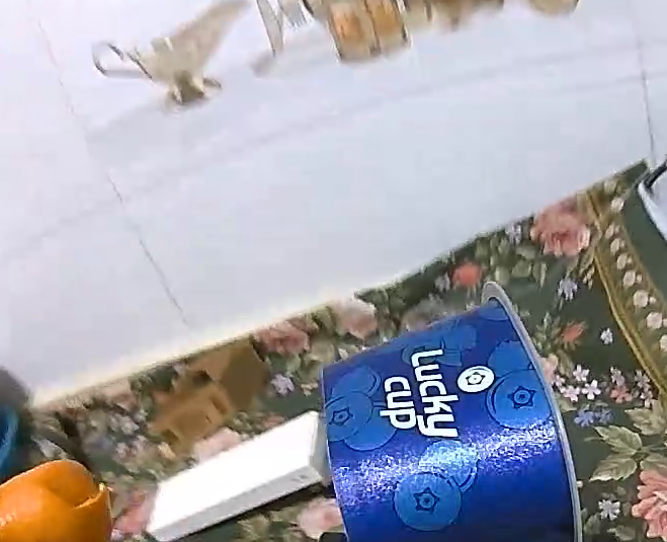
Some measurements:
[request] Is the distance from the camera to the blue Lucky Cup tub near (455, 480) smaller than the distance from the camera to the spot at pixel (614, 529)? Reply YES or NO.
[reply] YES
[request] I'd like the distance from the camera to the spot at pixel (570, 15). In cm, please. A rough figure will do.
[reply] 41 cm
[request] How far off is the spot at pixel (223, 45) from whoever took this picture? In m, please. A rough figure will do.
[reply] 0.45 m
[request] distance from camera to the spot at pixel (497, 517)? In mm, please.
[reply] 94 mm
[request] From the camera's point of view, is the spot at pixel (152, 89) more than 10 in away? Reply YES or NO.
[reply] YES
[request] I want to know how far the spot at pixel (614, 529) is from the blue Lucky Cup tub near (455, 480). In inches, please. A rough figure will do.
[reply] 10 in
